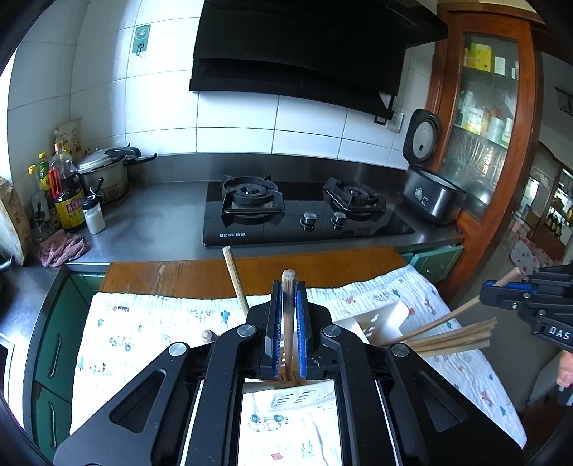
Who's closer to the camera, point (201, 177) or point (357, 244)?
Point (357, 244) is closest.
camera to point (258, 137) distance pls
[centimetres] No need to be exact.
88 centimeters from the camera.
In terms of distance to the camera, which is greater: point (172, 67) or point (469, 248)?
I think point (469, 248).
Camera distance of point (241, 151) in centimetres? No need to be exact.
90 centimeters.
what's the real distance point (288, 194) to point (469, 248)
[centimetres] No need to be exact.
Roughly 94 centimeters.
